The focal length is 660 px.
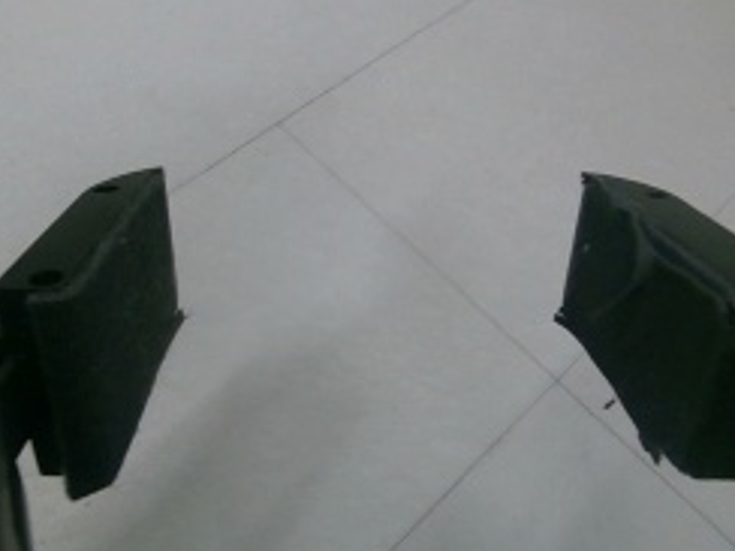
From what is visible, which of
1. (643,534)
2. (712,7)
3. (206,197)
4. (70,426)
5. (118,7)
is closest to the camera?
(70,426)

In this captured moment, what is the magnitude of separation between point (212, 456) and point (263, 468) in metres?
0.010

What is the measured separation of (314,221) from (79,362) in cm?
8.4

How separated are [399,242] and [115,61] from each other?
0.092m

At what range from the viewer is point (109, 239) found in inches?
3.35

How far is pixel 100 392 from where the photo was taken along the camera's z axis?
0.274ft

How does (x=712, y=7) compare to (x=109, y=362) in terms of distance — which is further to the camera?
(x=712, y=7)

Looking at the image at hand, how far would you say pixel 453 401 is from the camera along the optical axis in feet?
0.452

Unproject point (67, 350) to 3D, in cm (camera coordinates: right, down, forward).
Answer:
(-3.6, 0.9, 7.7)

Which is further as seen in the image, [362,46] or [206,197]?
[362,46]

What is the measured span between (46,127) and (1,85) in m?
0.020

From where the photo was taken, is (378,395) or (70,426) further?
(378,395)

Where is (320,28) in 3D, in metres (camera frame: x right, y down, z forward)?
(-0.014, -0.070, 0.186)

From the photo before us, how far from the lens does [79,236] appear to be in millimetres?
86

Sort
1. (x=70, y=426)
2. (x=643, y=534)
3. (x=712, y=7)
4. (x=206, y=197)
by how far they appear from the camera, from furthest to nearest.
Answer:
1. (x=712, y=7)
2. (x=206, y=197)
3. (x=643, y=534)
4. (x=70, y=426)

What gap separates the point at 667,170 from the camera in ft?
0.567

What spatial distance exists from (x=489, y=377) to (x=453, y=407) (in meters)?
0.011

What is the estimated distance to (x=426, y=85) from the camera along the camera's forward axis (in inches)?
7.06

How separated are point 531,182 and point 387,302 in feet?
0.169

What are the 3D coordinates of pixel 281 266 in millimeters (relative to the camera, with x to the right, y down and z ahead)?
(-20, -2, 149)

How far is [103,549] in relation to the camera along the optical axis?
0.383 ft

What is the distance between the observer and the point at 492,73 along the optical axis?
184mm

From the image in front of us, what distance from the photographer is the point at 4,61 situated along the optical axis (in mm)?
169
